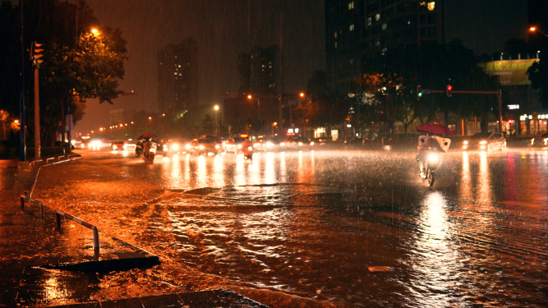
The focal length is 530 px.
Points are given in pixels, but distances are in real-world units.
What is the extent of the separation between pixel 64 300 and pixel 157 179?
51.4 ft

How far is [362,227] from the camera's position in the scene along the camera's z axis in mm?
9782

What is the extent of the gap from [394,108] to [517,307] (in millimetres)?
66782

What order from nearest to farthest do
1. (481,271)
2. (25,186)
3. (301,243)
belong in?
(481,271)
(301,243)
(25,186)

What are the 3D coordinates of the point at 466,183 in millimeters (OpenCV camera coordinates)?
(6265, 964, 17401)

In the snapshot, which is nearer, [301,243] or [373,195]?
[301,243]

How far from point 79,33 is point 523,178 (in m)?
35.5

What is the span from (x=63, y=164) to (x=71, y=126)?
1722 centimetres

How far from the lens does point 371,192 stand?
50.7 feet

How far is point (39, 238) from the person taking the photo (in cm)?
846

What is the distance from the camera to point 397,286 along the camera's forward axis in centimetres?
592

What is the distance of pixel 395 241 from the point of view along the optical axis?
843 cm

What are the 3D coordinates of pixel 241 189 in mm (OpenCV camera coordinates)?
(-1001, 1104, 16654)

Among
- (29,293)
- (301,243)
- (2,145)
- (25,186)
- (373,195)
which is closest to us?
(29,293)

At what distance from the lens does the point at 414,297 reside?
18.0 feet

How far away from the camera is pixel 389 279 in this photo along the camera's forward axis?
6.19 meters

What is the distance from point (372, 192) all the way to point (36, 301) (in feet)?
37.6

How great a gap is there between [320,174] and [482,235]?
13922 mm

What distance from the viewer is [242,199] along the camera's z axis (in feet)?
46.4

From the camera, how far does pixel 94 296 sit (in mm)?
5468

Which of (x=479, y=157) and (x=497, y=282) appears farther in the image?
(x=479, y=157)

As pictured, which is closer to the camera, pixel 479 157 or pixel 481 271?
pixel 481 271

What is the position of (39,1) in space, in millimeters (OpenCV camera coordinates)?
(-17802, -11617, 40445)
